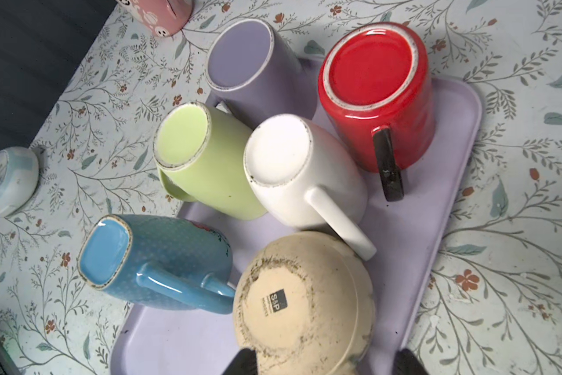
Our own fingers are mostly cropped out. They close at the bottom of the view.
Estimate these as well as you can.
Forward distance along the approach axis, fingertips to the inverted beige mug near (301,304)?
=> 69 millimetres.
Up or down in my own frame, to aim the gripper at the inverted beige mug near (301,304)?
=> Down.
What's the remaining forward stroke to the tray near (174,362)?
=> 132 millimetres.
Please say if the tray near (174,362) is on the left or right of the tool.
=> Left.
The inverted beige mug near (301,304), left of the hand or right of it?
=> Left.
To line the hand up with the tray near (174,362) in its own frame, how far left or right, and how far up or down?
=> 146 millimetres to the left, 183 millimetres down.
